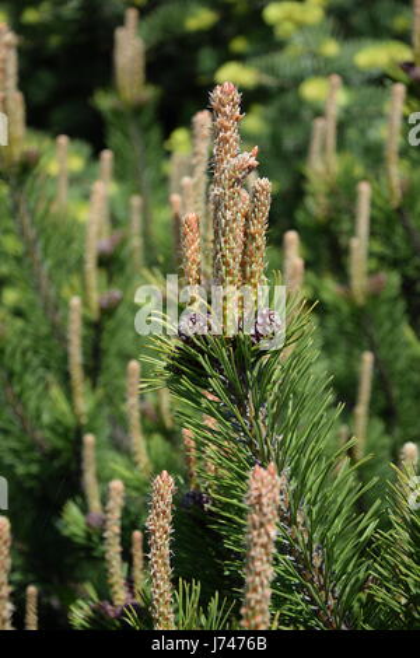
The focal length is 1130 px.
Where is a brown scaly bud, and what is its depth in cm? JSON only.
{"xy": [261, 546], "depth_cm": 50.7}
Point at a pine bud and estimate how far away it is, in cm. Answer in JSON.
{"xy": [228, 184], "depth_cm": 56.7}
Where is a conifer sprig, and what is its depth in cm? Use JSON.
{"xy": [161, 552], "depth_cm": 55.8}
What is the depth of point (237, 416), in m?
0.61
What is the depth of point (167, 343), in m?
0.62
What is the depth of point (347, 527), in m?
0.64
